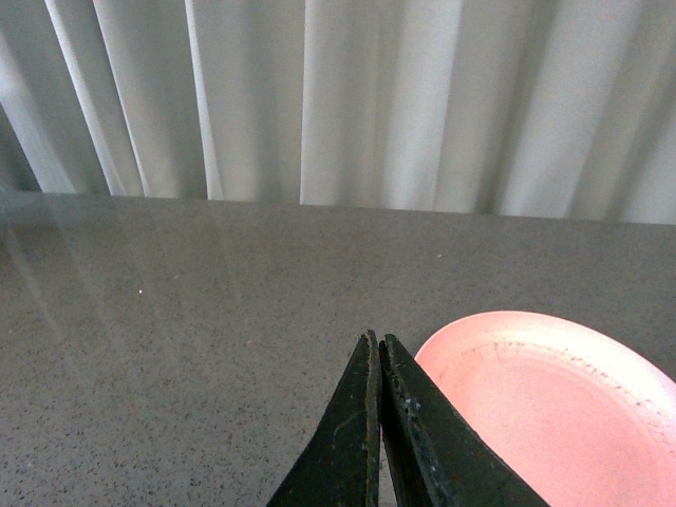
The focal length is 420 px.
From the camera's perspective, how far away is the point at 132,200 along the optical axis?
2.316ft

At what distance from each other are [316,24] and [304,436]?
1.481ft

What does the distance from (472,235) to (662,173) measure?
10.90 inches

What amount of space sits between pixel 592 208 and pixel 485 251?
21.2 centimetres

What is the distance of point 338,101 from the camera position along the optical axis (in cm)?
56.6

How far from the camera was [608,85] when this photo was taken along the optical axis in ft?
1.668

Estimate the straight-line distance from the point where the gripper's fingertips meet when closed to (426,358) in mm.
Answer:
285

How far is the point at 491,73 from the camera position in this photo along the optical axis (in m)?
0.526

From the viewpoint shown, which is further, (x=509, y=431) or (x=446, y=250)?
(x=446, y=250)

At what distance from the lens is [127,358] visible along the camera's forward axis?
406mm

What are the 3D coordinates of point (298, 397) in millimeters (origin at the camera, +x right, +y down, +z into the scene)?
(-34, 119, 364)

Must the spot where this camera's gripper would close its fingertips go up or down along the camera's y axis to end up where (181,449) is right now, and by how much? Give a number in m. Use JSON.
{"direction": "down", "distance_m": 0.126}

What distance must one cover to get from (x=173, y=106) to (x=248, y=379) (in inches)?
17.22

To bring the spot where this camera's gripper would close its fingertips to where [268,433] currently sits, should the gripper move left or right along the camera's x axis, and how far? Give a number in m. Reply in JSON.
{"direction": "left", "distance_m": 0.063}

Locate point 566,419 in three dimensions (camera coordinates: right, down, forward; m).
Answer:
(0.186, 0.130, 0.338)

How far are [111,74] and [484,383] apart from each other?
2.024 ft

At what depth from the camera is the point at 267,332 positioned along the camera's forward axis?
0.433 metres

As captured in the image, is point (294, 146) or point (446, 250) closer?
point (446, 250)

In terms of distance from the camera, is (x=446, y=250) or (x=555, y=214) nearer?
(x=446, y=250)

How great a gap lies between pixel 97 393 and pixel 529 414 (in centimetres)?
37.1

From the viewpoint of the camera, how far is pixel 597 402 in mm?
352

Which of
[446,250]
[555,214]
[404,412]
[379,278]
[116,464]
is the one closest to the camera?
[404,412]

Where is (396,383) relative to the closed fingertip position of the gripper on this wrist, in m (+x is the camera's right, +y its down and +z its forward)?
(0.002, 0.002, -0.022)

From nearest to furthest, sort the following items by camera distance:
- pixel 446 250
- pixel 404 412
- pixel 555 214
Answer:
pixel 404 412
pixel 446 250
pixel 555 214

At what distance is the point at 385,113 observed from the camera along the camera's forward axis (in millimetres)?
587

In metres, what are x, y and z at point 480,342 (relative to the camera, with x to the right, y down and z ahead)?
(0.136, 0.079, 0.402)

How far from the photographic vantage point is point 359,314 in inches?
17.89
